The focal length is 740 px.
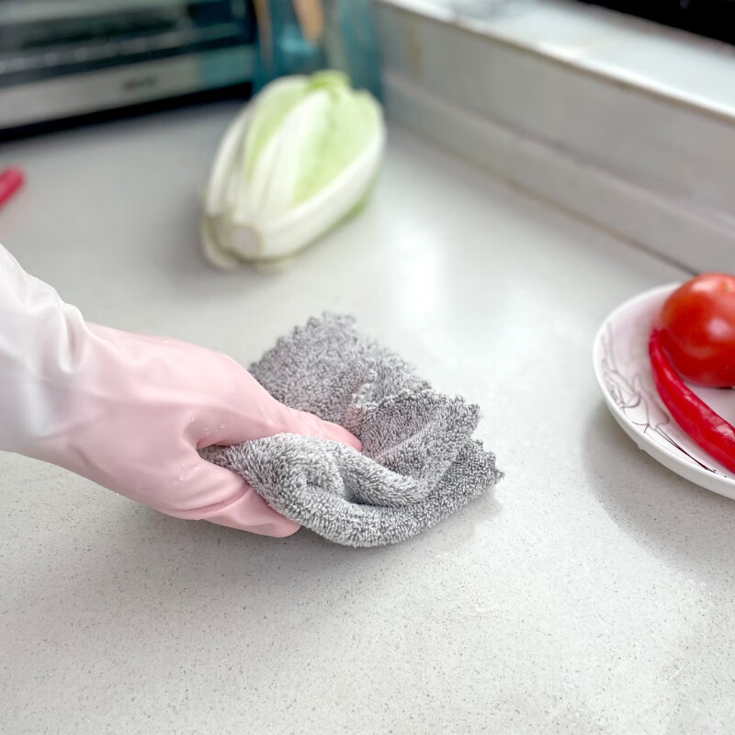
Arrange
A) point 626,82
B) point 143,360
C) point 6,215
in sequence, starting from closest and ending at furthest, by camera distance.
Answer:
point 143,360 → point 626,82 → point 6,215

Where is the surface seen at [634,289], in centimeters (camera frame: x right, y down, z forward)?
(29, -8, 79)

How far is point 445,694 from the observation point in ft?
1.44

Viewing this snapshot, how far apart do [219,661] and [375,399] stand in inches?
8.6

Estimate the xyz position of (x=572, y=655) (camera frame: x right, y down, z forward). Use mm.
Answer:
(128, 179, 459)

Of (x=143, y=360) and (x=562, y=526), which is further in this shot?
(x=562, y=526)

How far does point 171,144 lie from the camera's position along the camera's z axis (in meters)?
1.12

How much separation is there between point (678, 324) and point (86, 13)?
90 cm

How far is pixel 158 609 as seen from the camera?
0.49 m

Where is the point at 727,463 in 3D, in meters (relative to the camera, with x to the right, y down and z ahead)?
(0.27, 0.07, 0.55)

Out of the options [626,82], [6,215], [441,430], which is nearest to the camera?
[441,430]

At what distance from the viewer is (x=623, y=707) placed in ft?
1.42

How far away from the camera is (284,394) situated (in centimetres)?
59

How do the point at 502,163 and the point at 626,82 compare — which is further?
the point at 502,163

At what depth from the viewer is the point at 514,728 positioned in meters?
0.42

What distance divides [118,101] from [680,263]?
32.3 inches

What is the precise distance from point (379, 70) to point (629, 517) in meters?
0.86

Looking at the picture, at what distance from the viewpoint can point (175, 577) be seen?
1.67ft

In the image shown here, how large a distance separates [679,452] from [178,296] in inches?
20.8

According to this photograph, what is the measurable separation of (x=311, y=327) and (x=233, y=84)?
716 mm

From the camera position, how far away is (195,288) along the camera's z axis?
2.69 feet

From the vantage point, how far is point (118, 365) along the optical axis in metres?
0.41
